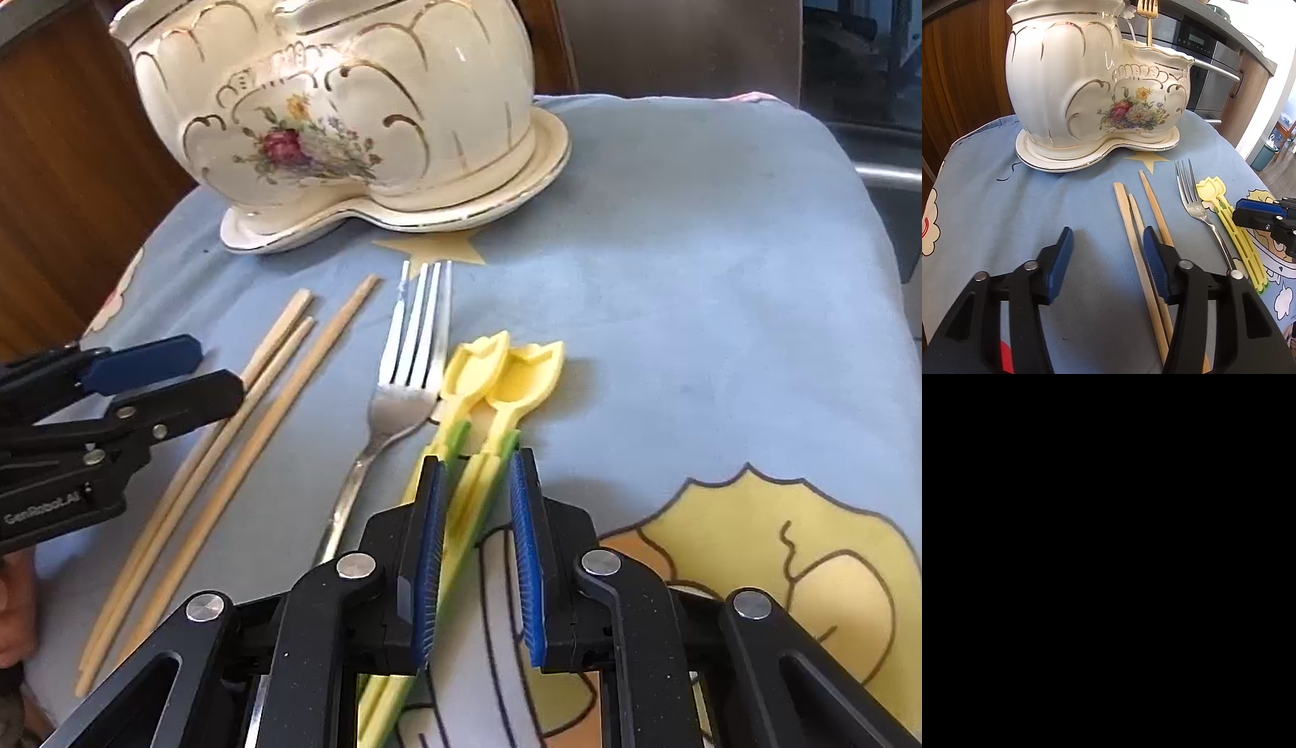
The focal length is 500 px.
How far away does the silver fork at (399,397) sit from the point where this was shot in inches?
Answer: 6.5 inches
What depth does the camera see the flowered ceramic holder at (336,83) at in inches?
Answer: 5.5 inches
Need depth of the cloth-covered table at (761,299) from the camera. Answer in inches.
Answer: 5.6 inches
